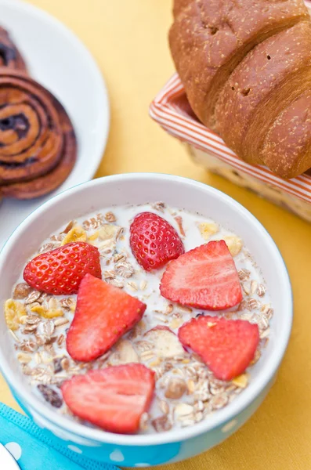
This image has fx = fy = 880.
the whole strawberry @ 63,268 span across (cm): 2
grip width for the strawberry slice @ 111,396 (cm): 3
the muesli in bowl @ 140,317 real width (cm): 12
object length the nut piece @ 164,342 (cm): 2
the whole strawberry @ 63,268 max extent (cm): 4
